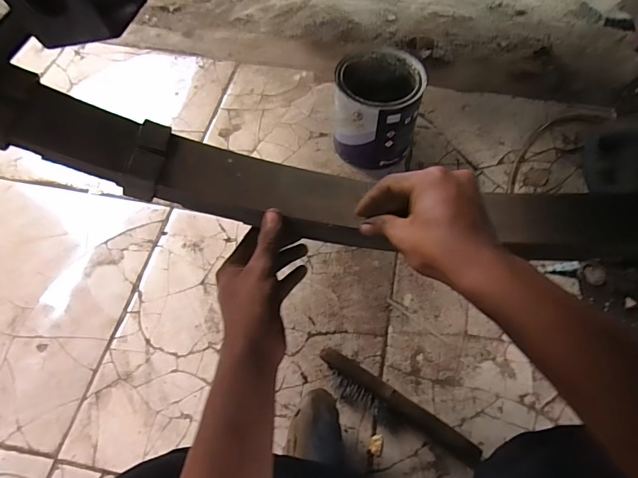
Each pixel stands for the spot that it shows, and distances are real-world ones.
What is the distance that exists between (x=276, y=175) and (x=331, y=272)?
0.918 ft

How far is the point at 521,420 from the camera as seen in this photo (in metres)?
0.538

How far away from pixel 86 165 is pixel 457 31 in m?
0.861

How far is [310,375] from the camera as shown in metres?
0.583

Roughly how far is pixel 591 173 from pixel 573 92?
20.1cm

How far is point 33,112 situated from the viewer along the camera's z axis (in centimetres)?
34.7

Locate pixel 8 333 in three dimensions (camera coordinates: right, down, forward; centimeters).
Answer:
(-45.1, 13.8, 61.2)

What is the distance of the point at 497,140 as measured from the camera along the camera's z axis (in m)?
0.766

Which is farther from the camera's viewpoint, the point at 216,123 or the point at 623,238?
the point at 216,123

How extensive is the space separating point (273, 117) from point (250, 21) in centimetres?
29.2

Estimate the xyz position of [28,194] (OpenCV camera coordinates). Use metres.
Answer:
(-0.502, -0.077, 0.726)

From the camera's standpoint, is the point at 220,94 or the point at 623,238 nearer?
the point at 623,238

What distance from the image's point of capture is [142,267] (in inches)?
26.44

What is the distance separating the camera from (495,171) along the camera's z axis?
0.737 metres

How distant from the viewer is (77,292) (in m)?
0.646

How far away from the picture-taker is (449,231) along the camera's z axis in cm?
31.4

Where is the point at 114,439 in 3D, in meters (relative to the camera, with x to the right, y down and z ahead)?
(-0.268, 0.265, 0.548)

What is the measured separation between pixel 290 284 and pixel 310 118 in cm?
46.5

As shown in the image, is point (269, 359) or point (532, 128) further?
point (532, 128)

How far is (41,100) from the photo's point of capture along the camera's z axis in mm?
352

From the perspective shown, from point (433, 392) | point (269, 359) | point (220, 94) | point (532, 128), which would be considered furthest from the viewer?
point (220, 94)

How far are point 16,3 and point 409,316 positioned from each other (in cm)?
55.7

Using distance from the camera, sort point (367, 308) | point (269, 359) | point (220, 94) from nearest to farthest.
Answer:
point (269, 359)
point (367, 308)
point (220, 94)
